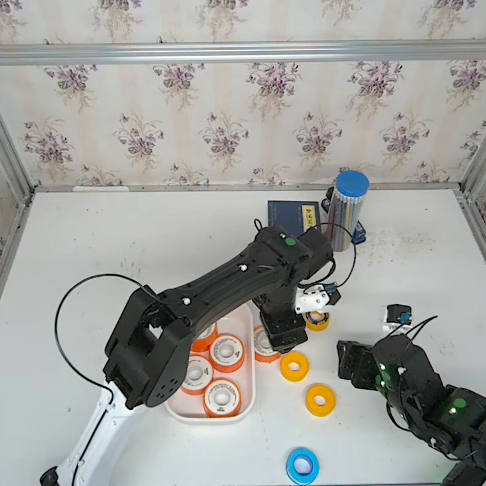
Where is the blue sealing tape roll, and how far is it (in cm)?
(302, 466), 80.2 cm
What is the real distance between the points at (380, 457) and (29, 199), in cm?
102.6
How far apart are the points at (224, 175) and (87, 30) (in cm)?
48.0
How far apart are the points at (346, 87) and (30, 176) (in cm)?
83.4
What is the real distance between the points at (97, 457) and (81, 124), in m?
0.79
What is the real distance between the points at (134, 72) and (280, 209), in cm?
47.4
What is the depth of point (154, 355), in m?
0.54
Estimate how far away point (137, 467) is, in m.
0.86
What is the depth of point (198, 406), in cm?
86.6
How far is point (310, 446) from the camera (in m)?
0.83
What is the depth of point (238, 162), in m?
1.23
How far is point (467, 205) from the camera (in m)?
1.26
